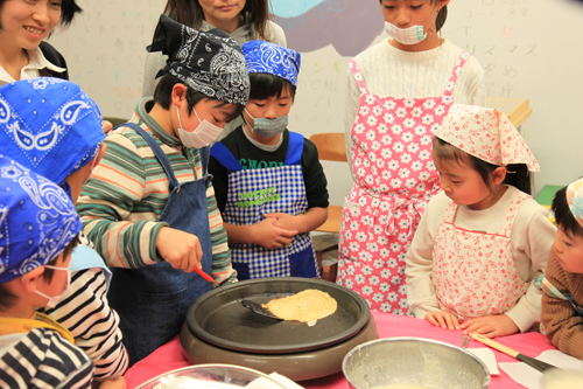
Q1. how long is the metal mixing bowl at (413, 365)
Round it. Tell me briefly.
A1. Approximately 0.3m.

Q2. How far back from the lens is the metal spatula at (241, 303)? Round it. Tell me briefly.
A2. 1.6m or so.

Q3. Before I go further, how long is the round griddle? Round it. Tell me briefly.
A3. around 0.4m

